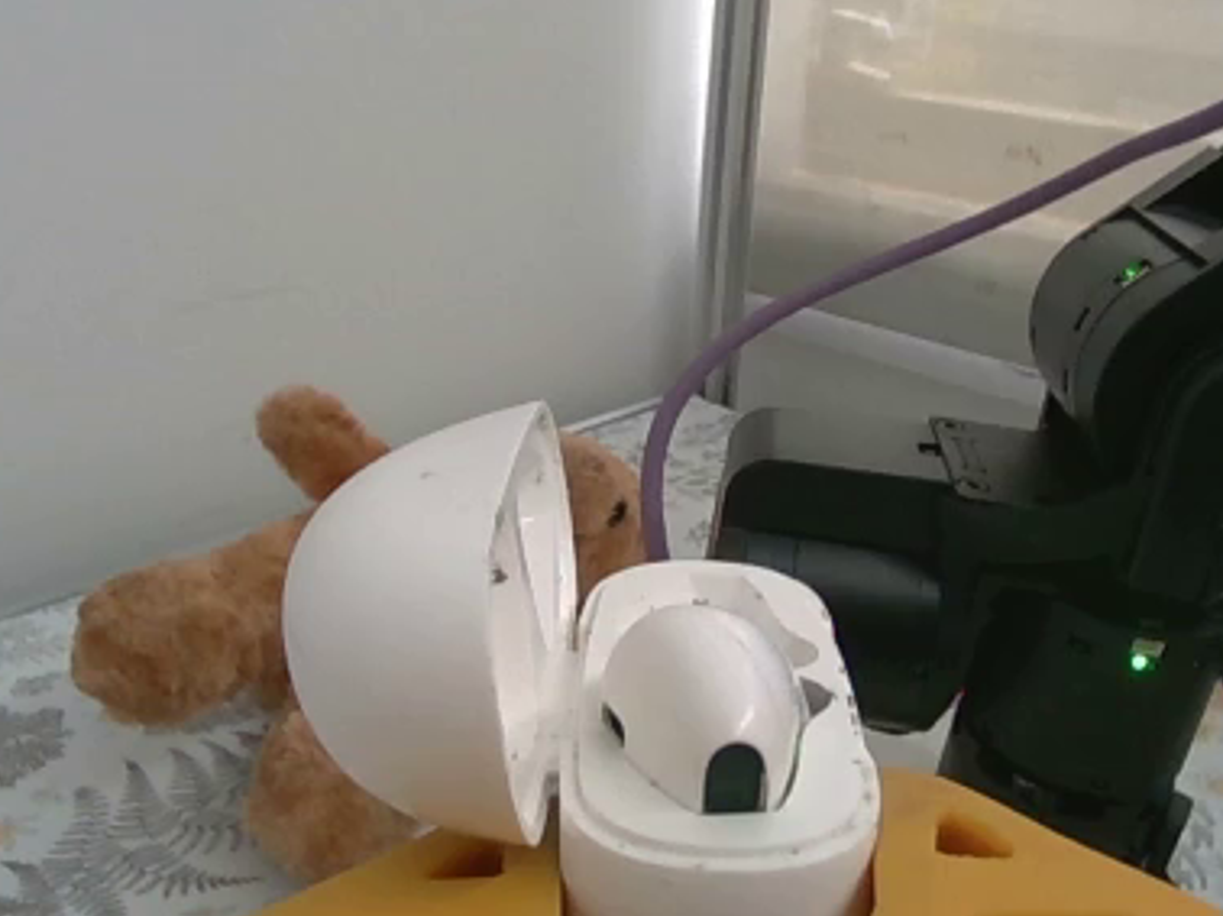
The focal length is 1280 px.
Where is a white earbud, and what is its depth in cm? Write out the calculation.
Location: (706, 710)
Edges: (603, 708), (804, 708)
Apparent size = 804 − 603 = 201 px
Real size ≈ 1.3 cm
Depth = focal length × real size ÷ apparent size = 1280 × 1.3 ÷ 201 = 8.3 cm
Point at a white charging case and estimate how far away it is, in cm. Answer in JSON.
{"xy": [448, 652], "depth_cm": 7.6}
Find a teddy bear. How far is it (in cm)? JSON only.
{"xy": [179, 636], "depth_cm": 45.6}
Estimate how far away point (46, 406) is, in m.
0.686
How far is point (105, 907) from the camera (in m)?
0.453
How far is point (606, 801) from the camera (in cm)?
7.6
